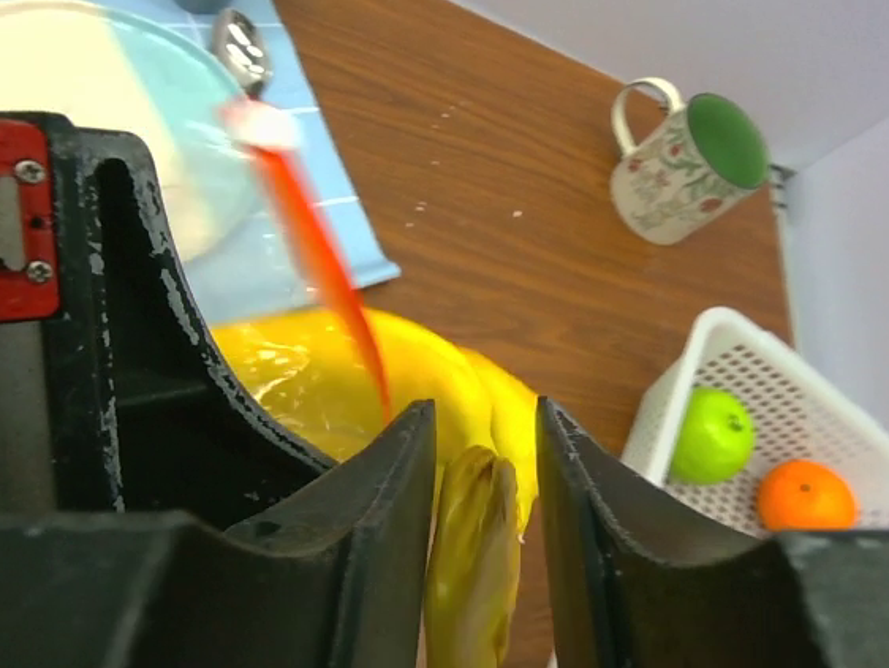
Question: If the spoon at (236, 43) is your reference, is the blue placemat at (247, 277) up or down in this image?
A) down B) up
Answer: A)

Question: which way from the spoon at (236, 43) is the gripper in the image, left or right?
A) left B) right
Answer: B)

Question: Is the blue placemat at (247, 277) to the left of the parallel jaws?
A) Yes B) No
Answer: A)

